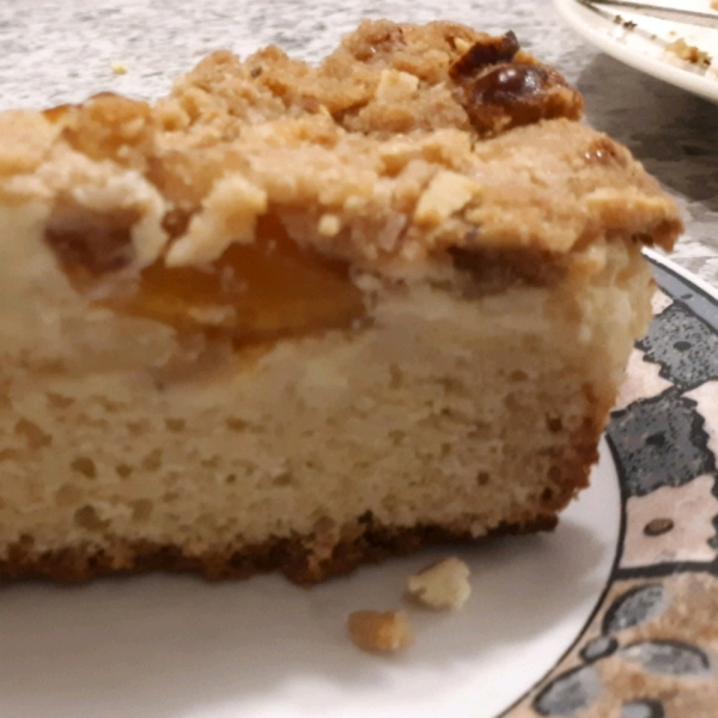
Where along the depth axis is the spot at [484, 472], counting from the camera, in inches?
6.1
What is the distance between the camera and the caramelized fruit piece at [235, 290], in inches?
5.3
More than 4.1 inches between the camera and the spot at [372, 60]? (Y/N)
Y
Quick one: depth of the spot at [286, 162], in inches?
5.3
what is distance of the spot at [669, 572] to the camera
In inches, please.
5.7
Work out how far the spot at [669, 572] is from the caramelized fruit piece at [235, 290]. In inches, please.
2.3
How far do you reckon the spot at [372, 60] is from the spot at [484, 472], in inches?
2.3
